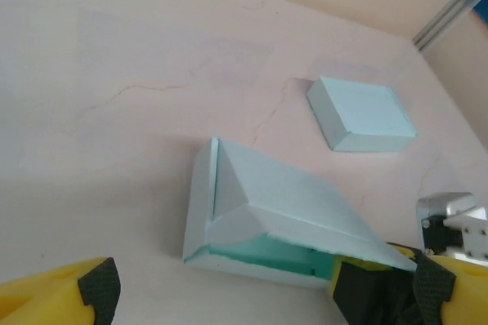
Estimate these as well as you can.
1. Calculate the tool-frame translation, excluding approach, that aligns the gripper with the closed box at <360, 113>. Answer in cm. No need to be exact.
right: 13 cm, then down: 7 cm
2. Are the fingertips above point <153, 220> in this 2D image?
no
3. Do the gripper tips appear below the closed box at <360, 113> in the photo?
yes
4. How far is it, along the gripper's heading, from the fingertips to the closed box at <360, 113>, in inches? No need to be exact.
approximately 14 in
